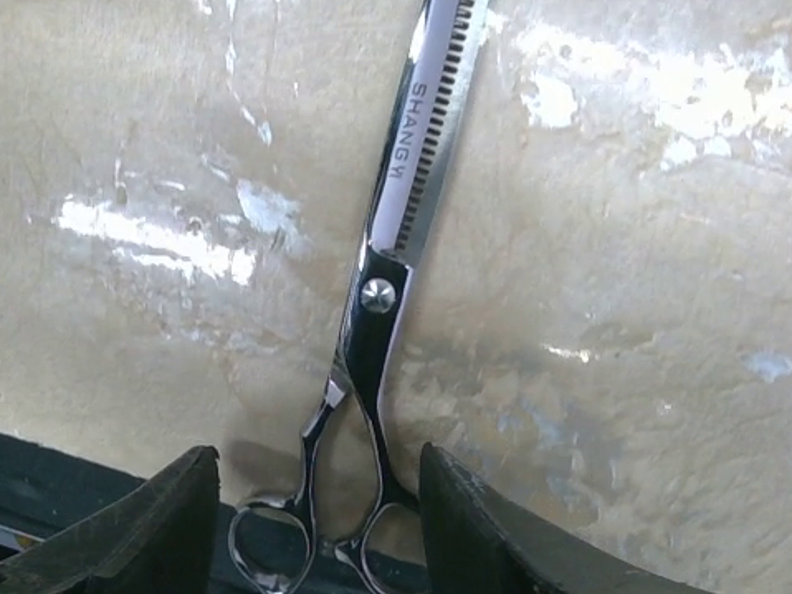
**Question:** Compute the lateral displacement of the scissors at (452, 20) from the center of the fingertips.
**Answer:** 0.025 m right

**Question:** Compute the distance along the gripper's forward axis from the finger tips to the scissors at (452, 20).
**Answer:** 0.048 m

